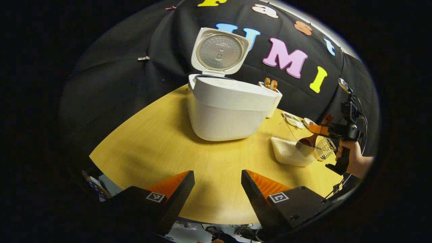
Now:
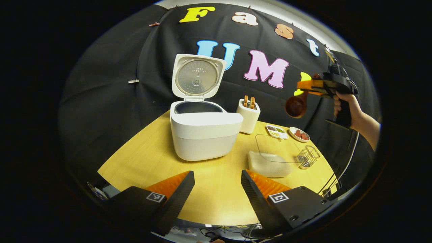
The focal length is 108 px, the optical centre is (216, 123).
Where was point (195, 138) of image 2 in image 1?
[225, 109]
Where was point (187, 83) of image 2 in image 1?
[208, 56]
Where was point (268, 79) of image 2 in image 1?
[287, 67]
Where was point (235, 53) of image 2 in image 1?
[256, 38]
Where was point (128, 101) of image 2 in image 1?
[135, 78]
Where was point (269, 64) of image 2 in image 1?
[288, 54]
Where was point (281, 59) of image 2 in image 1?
[301, 51]
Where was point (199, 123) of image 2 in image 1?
[234, 88]
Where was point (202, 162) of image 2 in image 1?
[222, 143]
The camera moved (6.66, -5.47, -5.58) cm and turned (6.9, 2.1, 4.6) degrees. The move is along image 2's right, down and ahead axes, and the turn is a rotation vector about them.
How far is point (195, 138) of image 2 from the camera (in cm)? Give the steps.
Same point in image 1: (225, 109)
Lens distortion: small
Corrected for the turn = (225, 109) rotated by (-6.9, -2.1, -4.6) degrees = (220, 122)
Disparity in x = 220 - 195 = 25 px
Pixels from centre = 220 - 216 = 4 px
Depth = (focal length · move right - pixels from centre · move ahead) / disparity = (108 · 6.66 - 4 · (-5.58)) / 25 = (719.28 - (-22.32)) / 25 = 741.6 / 25 = 29.7 cm
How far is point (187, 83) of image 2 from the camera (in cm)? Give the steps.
Same point in image 1: (208, 56)
Lens distortion: too large to triangulate
Depth by eye ≈ 46.4 cm
